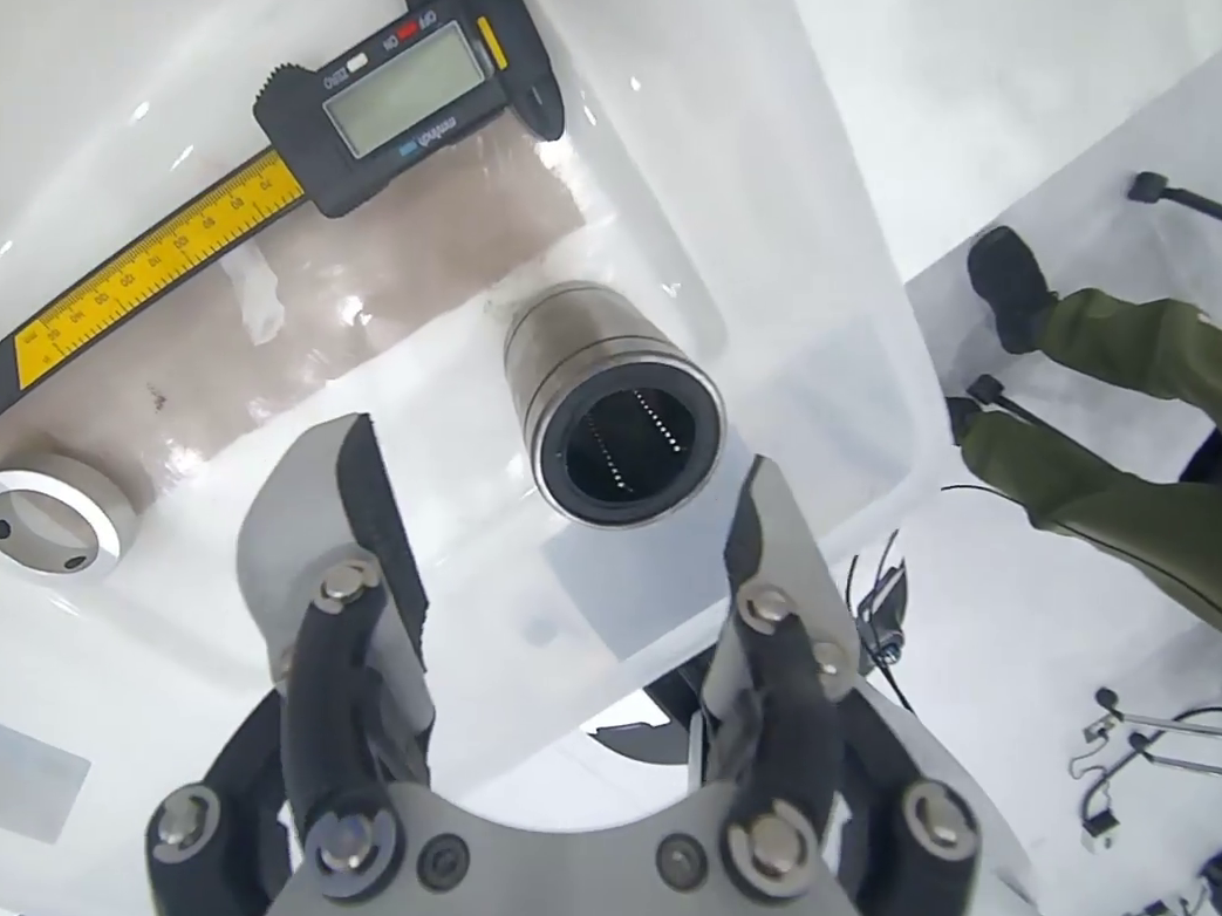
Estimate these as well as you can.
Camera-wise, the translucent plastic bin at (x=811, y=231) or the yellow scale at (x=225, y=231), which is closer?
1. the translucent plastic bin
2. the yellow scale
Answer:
2
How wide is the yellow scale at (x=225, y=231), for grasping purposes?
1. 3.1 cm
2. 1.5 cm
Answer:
2
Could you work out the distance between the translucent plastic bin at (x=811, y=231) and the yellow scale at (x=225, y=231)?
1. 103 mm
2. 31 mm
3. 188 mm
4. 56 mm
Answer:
3
